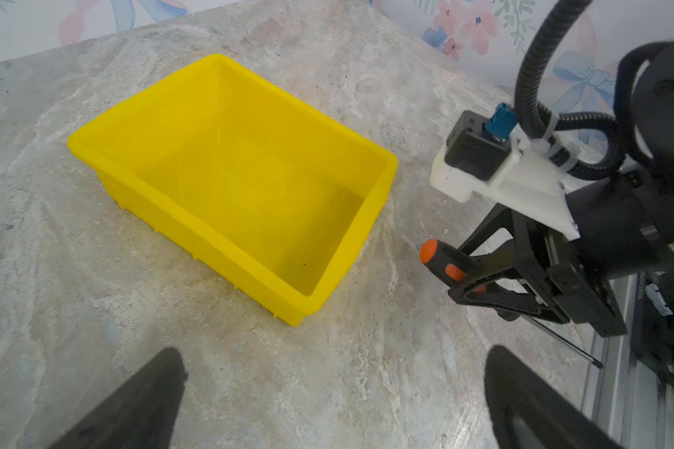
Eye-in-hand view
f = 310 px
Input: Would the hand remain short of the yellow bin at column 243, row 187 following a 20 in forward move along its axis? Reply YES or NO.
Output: NO
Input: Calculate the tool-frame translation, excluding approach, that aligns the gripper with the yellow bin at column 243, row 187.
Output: Left 3.8 in and down 2.8 in
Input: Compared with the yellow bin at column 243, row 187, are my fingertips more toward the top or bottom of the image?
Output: Bottom
